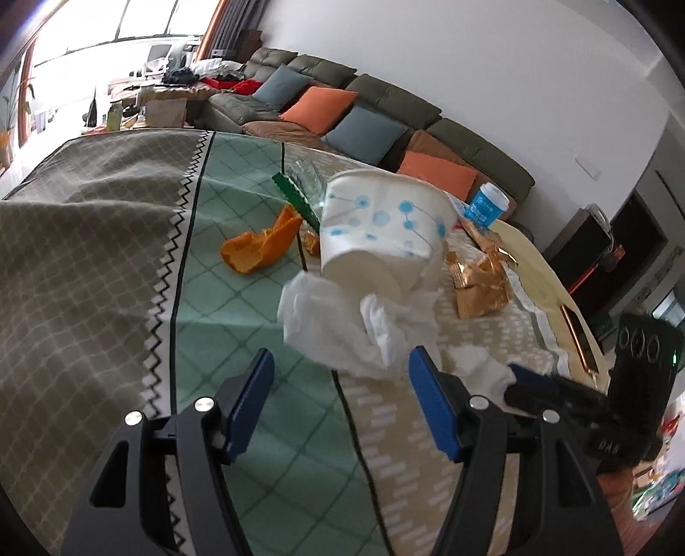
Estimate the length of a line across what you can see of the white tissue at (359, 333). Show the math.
Actual size ≈ 4.1 cm
Endpoints: (353, 375), (365, 296)
Size in pixels = √((365 - 353)² + (375 - 296)²) = 80 px
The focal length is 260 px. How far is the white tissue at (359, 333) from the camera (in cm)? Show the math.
Distance = focal length × actual size / size in pixels = 260 × 4.1 / 80 = 13.3 cm
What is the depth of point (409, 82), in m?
1.396
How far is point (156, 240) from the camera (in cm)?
13.0
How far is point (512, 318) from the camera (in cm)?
24.1
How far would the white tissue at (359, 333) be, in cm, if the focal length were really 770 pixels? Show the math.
Distance = focal length × actual size / size in pixels = 770 × 4.1 / 80 = 39.5 cm
